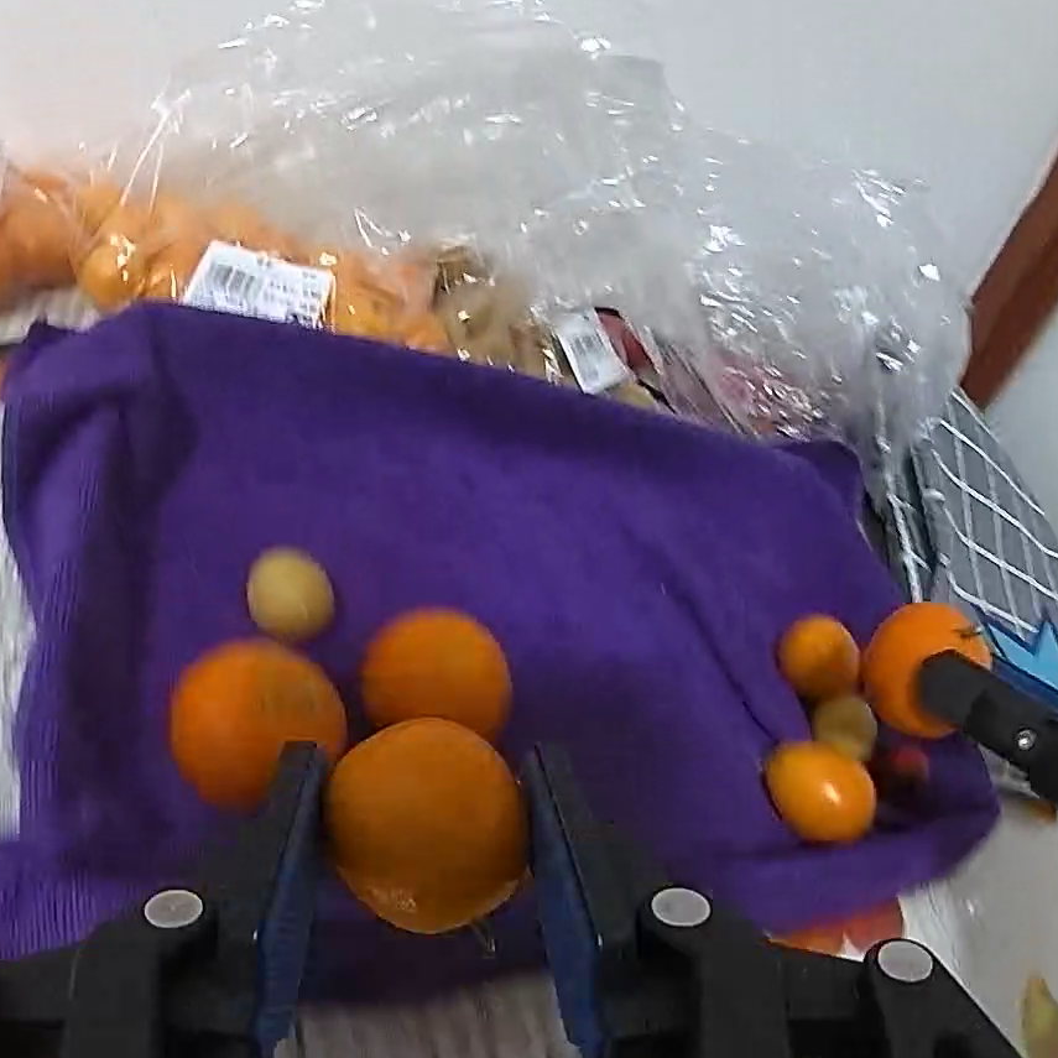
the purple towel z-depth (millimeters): 300
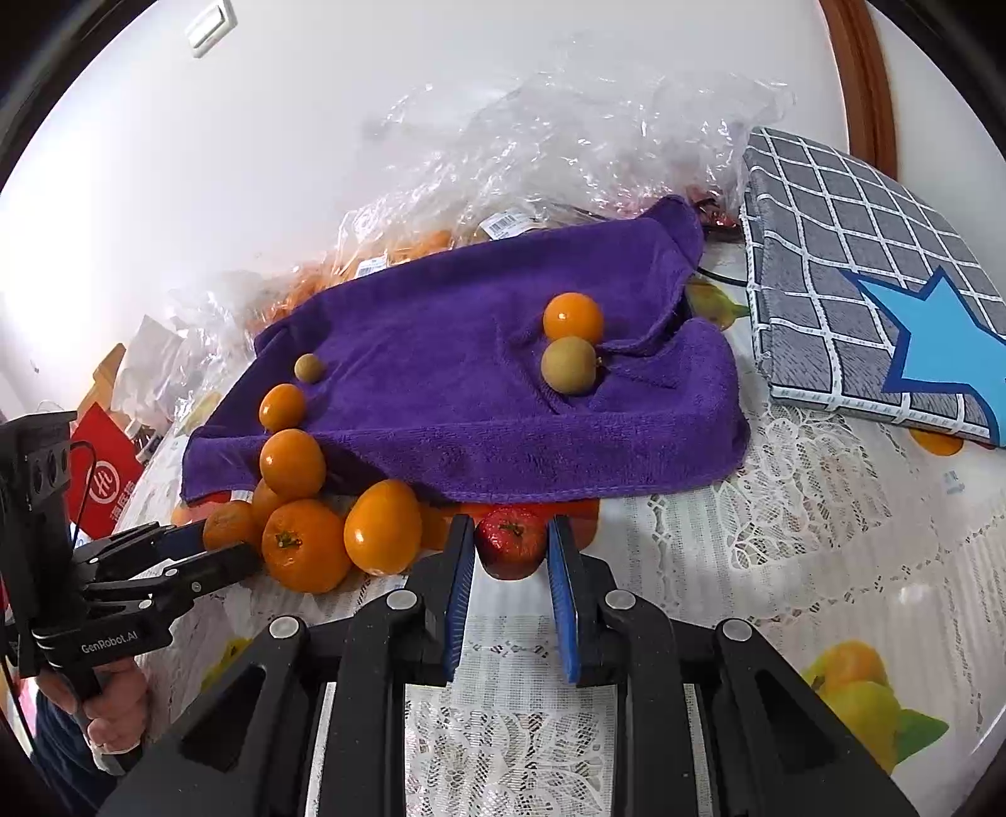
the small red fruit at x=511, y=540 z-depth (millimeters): 109
